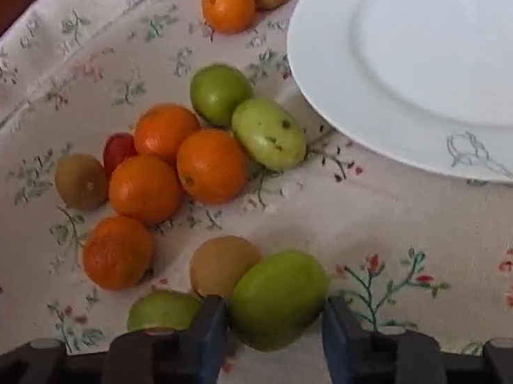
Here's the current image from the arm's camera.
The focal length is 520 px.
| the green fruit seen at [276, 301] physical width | 3.1 centimetres. |
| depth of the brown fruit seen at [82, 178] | 23.7 centimetres. |
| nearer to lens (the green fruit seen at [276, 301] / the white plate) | The green fruit. |
